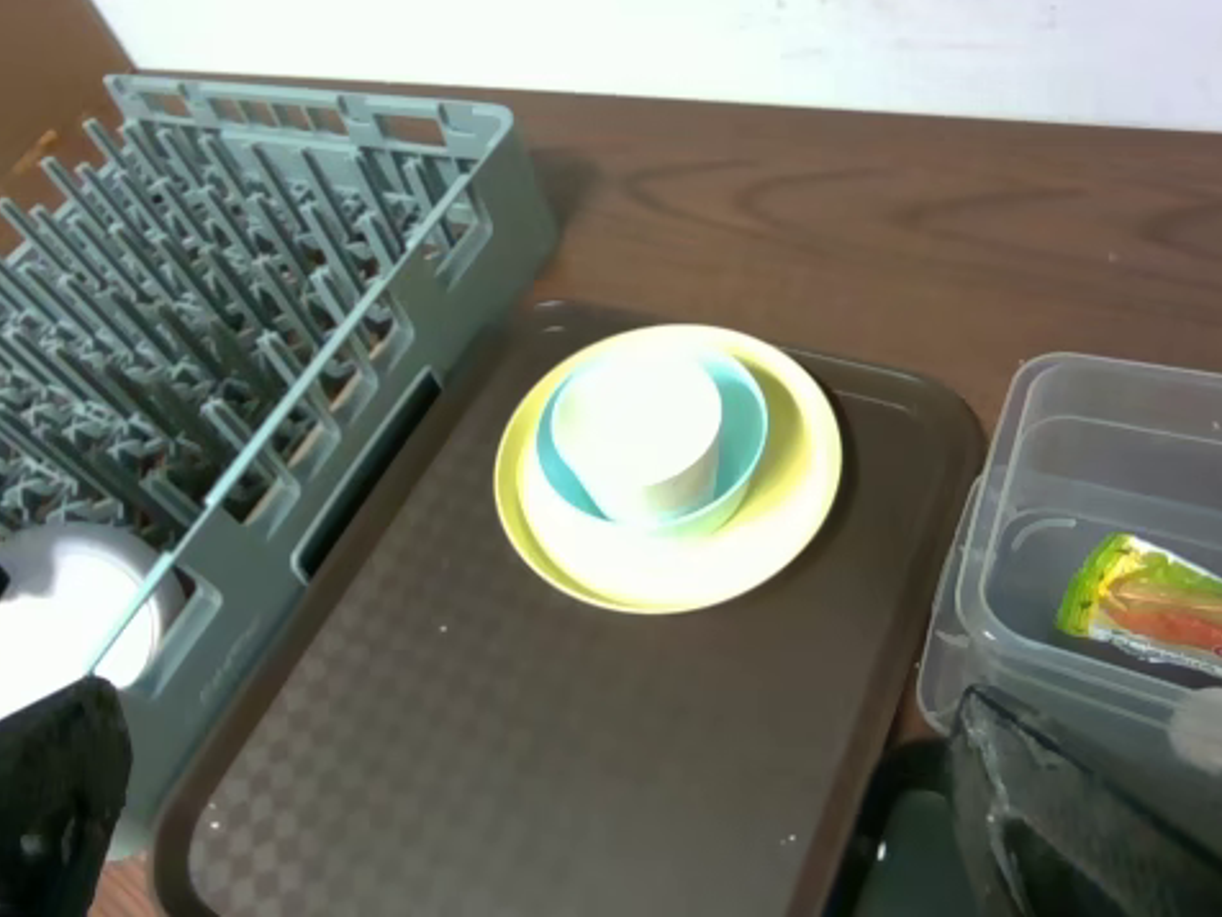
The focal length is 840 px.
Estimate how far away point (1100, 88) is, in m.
0.510
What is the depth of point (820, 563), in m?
0.408
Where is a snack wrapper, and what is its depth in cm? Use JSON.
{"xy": [1159, 607], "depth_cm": 33.3}
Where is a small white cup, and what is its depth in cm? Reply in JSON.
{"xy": [640, 401], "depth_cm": 38.1}
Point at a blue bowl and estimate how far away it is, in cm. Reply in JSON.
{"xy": [743, 437], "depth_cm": 40.5}
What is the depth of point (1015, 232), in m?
0.494
